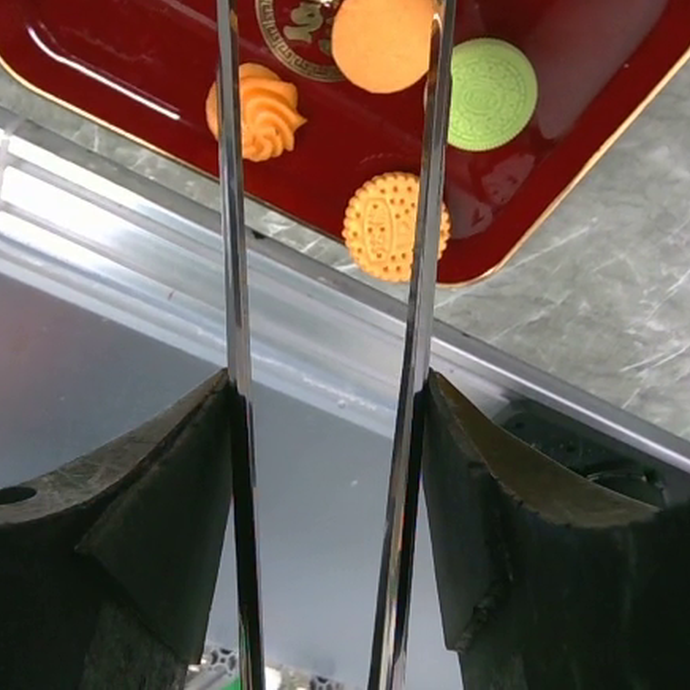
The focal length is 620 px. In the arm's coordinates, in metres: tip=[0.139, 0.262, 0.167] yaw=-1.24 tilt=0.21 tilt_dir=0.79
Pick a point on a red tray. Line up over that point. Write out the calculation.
Red tray: pixel (97, 16)
Where the gripper would land: (375, 125)
Error right in the picture ≈ -0.112 m
Error up in the picture ≈ 0.043 m
Picture right, in the arm's axes = (cos(yaw), sin(yaw)) = (cos(-1.24), sin(-1.24)) = (0.325, -0.946)
Picture up, in the arm's axes = (-sin(yaw), cos(yaw)) = (0.946, 0.325)
Move = error right · picture right + error up · picture up = -0.112 · (0.325, -0.946) + 0.043 · (0.946, 0.325) = (0.004, 0.120) m
New position = tip + move = (0.139, 0.262) + (0.004, 0.120) = (0.143, 0.382) m
Distance to move = √(0.004² + 0.120²) = 0.120 m
Lined up already (within 0.02 m)? 0.120 ≥ 0.02, so no
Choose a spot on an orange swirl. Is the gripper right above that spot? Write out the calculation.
Orange swirl: pixel (269, 119)
Where the gripper would land: (375, 125)
Error right in the picture ≈ -0.043 m
Error up in the picture ≈ 0.006 m
Picture right, in the arm's axes = (cos(yaw), sin(yaw)) = (cos(-1.24), sin(-1.24)) = (0.325, -0.946)
Picture up, in the arm's axes = (-sin(yaw), cos(yaw)) = (0.946, 0.325)
Move = error right · picture right + error up · picture up = -0.043 · (0.325, -0.946) + 0.006 · (0.946, 0.325) = (-0.008, 0.043) m
New position = tip + move = (0.139, 0.262) + (-0.008, 0.043) = (0.131, 0.305) m
Distance to move = √((-0.008)² + 0.043²) = 0.044 m
Lined up (within 0.02 m)? 0.044 ≥ 0.02, so no
